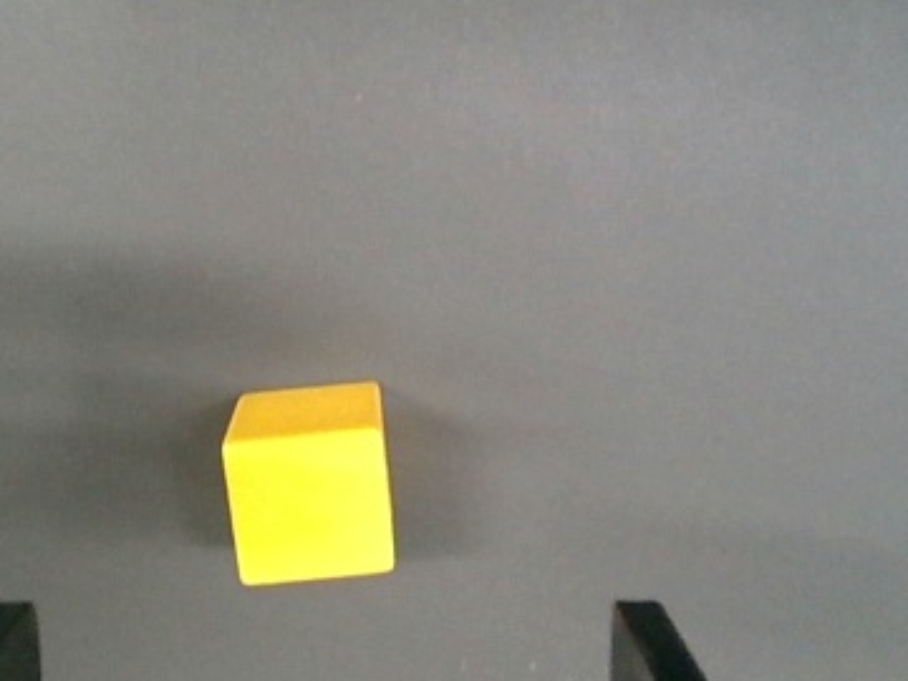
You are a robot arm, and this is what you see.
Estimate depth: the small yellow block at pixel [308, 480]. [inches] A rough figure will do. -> Roughly 12 inches.
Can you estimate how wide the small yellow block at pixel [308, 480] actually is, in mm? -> Roughly 51 millimetres.
